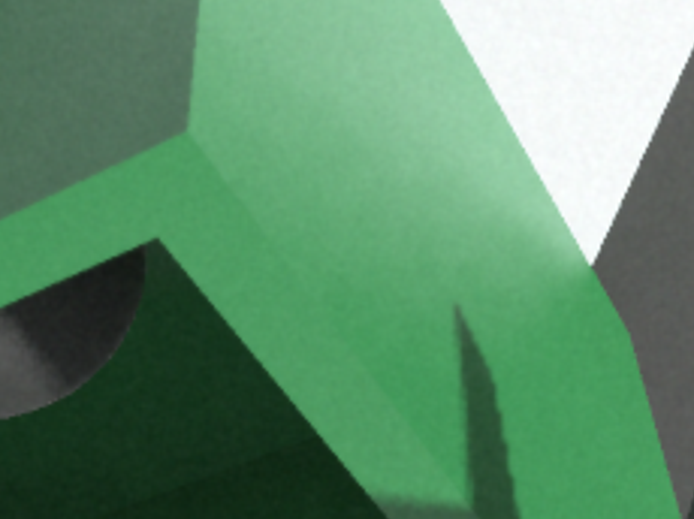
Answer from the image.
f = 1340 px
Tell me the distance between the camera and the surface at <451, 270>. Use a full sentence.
The camera is separated from the surface at <451, 270> by 11.6 centimeters.
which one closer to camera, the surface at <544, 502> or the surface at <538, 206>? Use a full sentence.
The surface at <544, 502> and the surface at <538, 206> differ in depth, and the closer of them is the surface at <544, 502>.
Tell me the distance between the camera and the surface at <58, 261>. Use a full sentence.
In this image, the depth of the surface at <58, 261> is roughly 7.7 centimeters.
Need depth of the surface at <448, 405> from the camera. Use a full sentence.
The surface at <448, 405> appears at a camera distance of 9.8 centimeters.
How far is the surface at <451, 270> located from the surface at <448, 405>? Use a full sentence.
The segment joining the surface at <451, 270> and the surface at <448, 405> has a length of 2.0 centimeters.
